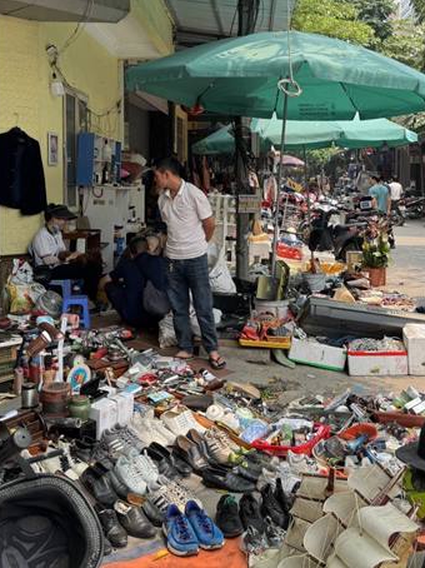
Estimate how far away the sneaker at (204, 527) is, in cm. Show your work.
Opposite edges: (192, 499), (216, 549)
Actual span parallel to the image plane ≈ 28.1 cm
Apparent span = √((216 - 192)² + (549 - 499)²) = 55 px
Focal length ≈ 670 px
Depth = focal length × actual span / apparent span = 670 × 28.1 / 55 = 342.3 cm
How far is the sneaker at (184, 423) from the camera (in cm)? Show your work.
Opposite edges: (160, 416), (203, 428)
Actual span parallel to the image plane ≈ 31.2 cm
Apparent span = √((203 - 160)² + (428 - 416)²) = 45 px
Depth = focal length × actual span / apparent span = 670 × 31.2 / 45 = 464.5 cm
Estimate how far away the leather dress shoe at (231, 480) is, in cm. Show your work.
Opposite edges: (199, 474), (256, 486)
Actual span parallel to the image plane ≈ 34.4 cm
Apparent span = √((256 - 199)² + (486 - 474)²) = 58 px
Depth = focal length × actual span / apparent span = 670 × 34.4 / 58 = 397.4 cm
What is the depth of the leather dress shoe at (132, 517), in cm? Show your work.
Opposite edges: (117, 500), (147, 539)
Actual span parallel to the image plane ≈ 25.3 cm
Apparent span = √((147 - 117)² + (539 - 500)²) = 49 px
Depth = focal length × actual span / apparent span = 670 × 25.3 / 49 = 345.9 cm
